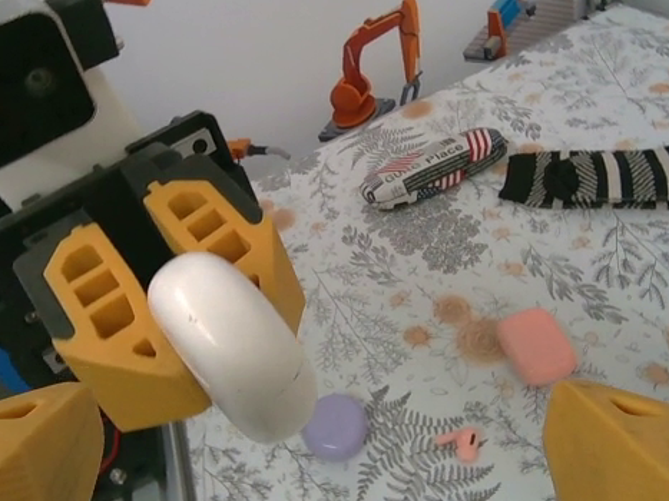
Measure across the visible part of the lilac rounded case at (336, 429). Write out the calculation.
Physical span ≈ 4.9 cm
Edges: (322, 458), (353, 396)
Span in pixels = √((353 − 322)² + (458 − 396)²) = 69 px
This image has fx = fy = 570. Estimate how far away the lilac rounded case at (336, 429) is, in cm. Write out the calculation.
Depth = focal length × physical span / span in pixels = 570 × 4.9 / 69 = 40.5 cm
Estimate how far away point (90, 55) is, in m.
0.174
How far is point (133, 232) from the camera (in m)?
0.199
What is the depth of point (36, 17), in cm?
14.8
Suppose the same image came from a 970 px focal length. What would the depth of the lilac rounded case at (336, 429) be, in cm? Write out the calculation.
Depth = focal length × physical span / span in pixels = 970 × 4.9 / 69 = 68.9 cm
